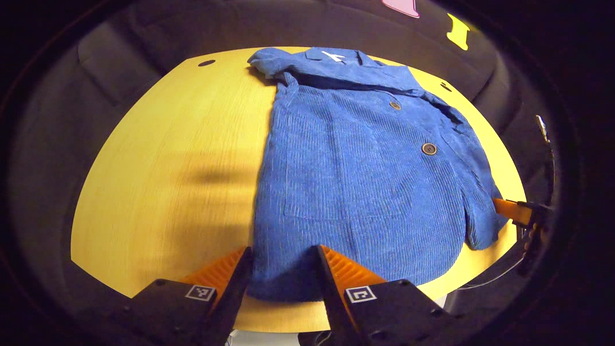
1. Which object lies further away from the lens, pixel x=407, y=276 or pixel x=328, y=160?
Pixel x=328, y=160 is the farther one.
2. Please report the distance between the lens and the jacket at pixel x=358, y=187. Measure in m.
That's 0.193 m.
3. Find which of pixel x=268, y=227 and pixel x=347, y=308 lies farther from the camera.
Pixel x=268, y=227 is the farther one.
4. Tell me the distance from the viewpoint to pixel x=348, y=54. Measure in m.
0.461 m or so.
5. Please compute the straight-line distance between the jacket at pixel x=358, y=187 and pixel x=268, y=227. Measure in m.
0.106 m
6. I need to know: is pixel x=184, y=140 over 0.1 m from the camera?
Yes.
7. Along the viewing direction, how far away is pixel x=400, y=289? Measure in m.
It's about 0.068 m away.
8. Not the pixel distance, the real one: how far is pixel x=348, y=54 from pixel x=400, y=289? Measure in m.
roughly 0.644 m
